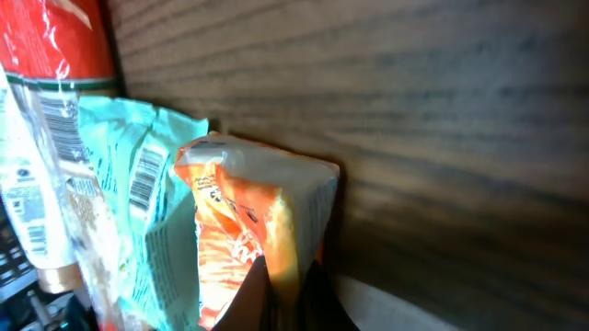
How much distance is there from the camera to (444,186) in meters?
0.07

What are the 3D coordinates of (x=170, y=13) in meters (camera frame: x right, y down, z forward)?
(-0.046, -0.058, 0.113)

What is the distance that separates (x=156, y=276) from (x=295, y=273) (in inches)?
3.08

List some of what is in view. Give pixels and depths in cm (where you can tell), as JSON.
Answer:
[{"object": "printed barcode", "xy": [144, 175], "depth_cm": 11.8}, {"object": "packet", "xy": [248, 221]}]

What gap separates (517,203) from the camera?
0.196ft

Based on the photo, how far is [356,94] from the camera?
0.07 meters

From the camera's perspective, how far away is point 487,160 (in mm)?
61

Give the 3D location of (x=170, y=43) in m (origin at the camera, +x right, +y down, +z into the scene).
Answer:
(-0.048, -0.048, 0.118)

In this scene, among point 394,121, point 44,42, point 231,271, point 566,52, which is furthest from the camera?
point 44,42

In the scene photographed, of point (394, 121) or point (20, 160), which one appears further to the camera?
point (20, 160)

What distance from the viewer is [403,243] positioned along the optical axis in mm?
79

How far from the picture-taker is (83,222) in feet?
0.58

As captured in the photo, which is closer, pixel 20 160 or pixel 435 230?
pixel 435 230

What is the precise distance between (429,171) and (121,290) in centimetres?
18.1

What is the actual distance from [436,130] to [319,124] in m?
0.03

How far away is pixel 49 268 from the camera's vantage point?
0.25 m

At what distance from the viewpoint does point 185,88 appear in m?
0.12

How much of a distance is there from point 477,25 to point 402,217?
0.150 feet
